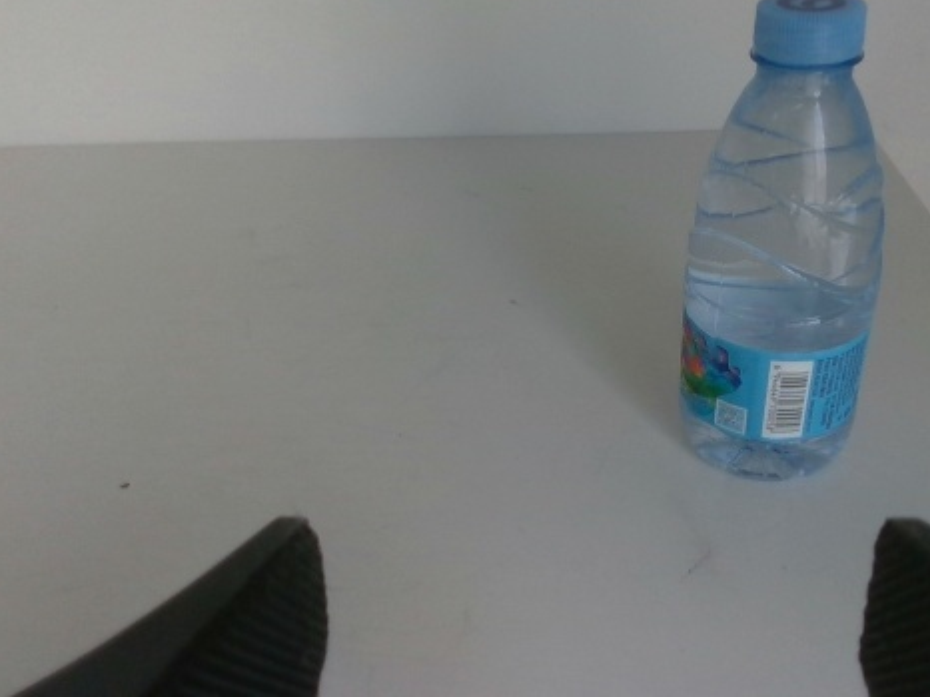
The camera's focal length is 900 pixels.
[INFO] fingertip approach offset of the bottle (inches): 7.1
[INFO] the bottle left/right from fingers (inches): 2.7 to the right
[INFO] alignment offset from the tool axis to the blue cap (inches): 2.6 to the right, 2.6 up
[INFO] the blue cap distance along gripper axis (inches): 6.7
